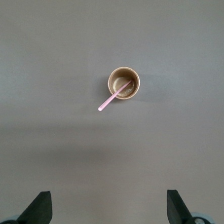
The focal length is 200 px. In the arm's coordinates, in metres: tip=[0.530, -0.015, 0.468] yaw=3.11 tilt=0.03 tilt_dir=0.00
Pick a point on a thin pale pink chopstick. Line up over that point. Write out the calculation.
Thin pale pink chopstick: pixel (111, 98)
Spot straight below the gripper: (122, 124)
Error right in the image ≈ -0.025 m
Error up in the image ≈ 0.079 m
Image right, in the arm's axes = (cos(yaw), sin(yaw)) = (cos(3.11), sin(3.11)) = (-1.000, 0.032)
Image up, in the arm's axes = (-sin(yaw), cos(yaw)) = (-0.032, -1.000)
Move = error right × image right + error up × image up = -0.025 × (-1.000, 0.032) + 0.079 × (-0.032, -1.000) = (0.022, -0.080) m
Goal = tip + move = (0.530, -0.015) + (0.022, -0.080) = (0.552, -0.095) m
Distance to move = √(0.022² + (-0.080)²) = 0.083 m
Lined up before moving (within 0.02 m)? 0.083 ≥ 0.02, so no
